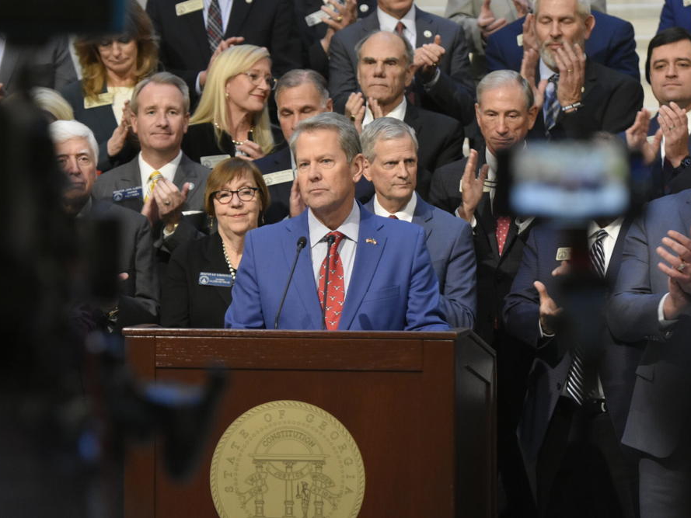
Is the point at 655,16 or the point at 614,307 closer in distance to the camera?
the point at 614,307

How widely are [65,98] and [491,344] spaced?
3.53m

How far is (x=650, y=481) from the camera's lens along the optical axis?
25.6 feet

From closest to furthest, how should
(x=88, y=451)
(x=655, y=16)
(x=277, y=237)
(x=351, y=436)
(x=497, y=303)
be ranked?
1. (x=88, y=451)
2. (x=351, y=436)
3. (x=277, y=237)
4. (x=497, y=303)
5. (x=655, y=16)

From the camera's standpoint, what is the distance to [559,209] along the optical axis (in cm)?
246

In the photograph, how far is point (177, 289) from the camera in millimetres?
9248

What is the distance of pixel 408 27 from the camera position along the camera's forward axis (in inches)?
522

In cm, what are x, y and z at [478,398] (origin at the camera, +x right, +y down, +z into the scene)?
(41, 43, 728)

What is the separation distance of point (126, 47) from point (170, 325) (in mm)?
3383

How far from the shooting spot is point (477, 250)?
10.2 meters

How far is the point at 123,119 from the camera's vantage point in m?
11.6

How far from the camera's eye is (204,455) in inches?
254

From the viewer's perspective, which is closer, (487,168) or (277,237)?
(277,237)

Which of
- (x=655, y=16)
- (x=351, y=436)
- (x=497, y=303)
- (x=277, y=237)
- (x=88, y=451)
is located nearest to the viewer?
(x=88, y=451)

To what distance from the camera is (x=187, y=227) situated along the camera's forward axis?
33.4 feet

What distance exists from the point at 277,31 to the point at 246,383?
723 cm

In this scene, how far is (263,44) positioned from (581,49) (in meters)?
2.26

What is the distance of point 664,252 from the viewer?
23.6ft

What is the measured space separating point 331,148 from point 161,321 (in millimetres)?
1499

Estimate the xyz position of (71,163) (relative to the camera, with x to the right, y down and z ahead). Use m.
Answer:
(-1.12, -0.39, 9.60)

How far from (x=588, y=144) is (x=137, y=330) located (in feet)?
13.8

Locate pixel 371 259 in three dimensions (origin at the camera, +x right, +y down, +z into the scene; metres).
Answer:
(0.08, 0.00, 7.71)

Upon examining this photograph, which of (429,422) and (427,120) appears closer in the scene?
(429,422)
